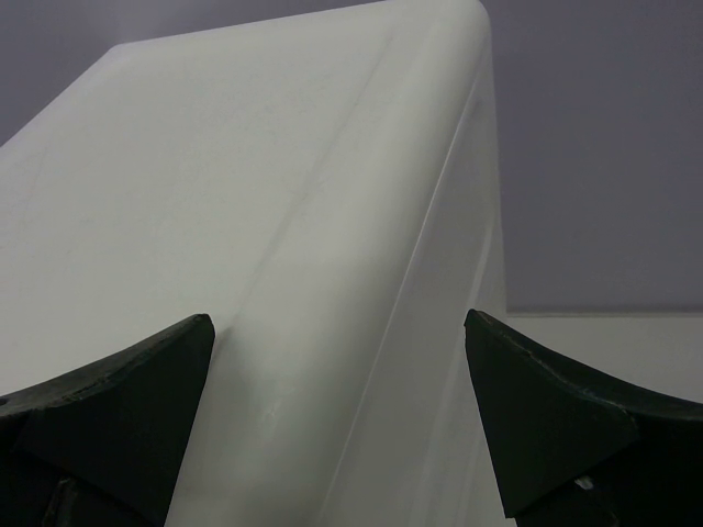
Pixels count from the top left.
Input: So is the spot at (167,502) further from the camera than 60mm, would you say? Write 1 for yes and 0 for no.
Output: 1
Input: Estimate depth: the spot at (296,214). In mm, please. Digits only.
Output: 162
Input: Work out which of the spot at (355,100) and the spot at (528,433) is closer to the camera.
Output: spot at (528,433)
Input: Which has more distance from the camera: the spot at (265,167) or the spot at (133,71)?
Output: spot at (133,71)
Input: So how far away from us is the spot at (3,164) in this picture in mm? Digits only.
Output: 286
